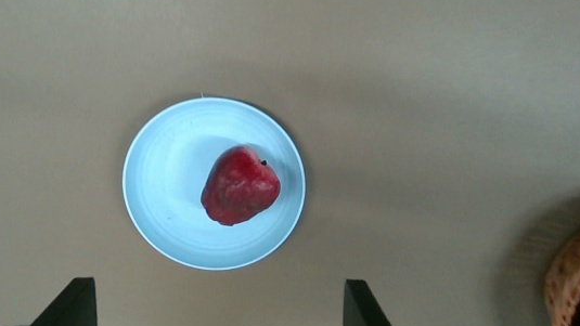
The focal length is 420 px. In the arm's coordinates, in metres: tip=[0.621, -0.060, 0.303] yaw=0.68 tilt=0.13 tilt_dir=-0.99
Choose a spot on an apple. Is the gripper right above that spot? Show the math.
Apple: pixel (241, 185)
Going straight down, the gripper lands at: (238, 153)
Error right in the picture ≈ 0.002 m
Error up in the picture ≈ -0.023 m
Picture right, in the arm's axes = (cos(yaw), sin(yaw)) = (cos(0.68), sin(0.68)) = (0.778, 0.629)
Picture up, in the arm's axes = (-sin(yaw), cos(yaw)) = (-0.629, 0.778)
Move = error right × picture right + error up × picture up = 0.002 × (0.778, 0.629) + (-0.023) × (-0.629, 0.778) = (0.016, -0.017) m
Goal = tip + move = (0.621, -0.060) + (0.016, -0.017) = (0.637, -0.077) m
Distance to move = √(0.016² + (-0.017)²) = 0.023 m
Lined up (within 0.02 m)? 0.023 ≥ 0.02, so no
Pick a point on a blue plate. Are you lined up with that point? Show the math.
Blue plate: pixel (162, 194)
Going straight down, the gripper lands at: (238, 153)
Error right in the picture ≈ -0.092 m
Error up in the picture ≈ -0.062 m
Picture right, in the arm's axes = (cos(yaw), sin(yaw)) = (cos(0.68), sin(0.68)) = (0.778, 0.629)
Picture up, in the arm's axes = (-sin(yaw), cos(yaw)) = (-0.629, 0.778)
Move = error right × picture right + error up × picture up = -0.092 × (0.778, 0.629) + (-0.062) × (-0.629, 0.778) = (-0.033, -0.106) m
Goal = tip + move = (0.621, -0.060) + (-0.033, -0.106) = (0.588, -0.166) m
Distance to move = √((-0.033)² + (-0.106)²) = 0.111 m
Lined up (within 0.02 m)? 0.111 ≥ 0.02, so no
